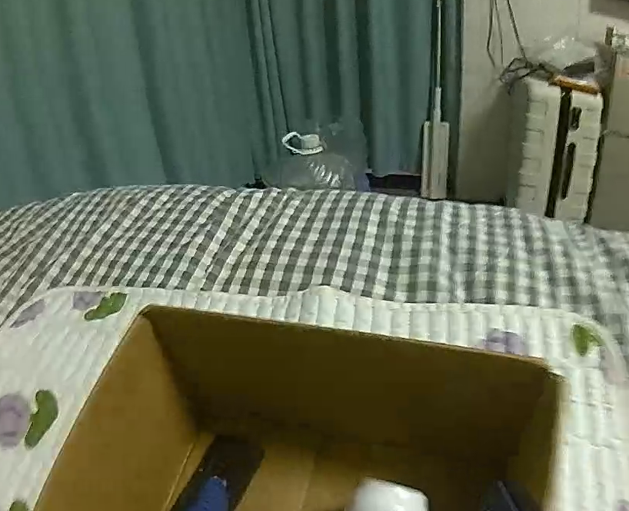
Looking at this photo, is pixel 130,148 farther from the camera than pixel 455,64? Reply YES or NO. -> NO
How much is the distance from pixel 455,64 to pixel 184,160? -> Approx. 1.17 m
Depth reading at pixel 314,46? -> Approx. 2.03 m
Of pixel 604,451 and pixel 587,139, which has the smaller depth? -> Pixel 604,451
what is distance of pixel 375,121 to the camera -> Approx. 2.09 m
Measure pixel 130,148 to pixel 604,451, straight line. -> Approx. 1.46 m
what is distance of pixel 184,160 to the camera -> Approx. 1.69 m
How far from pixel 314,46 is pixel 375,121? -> Approx. 0.45 m
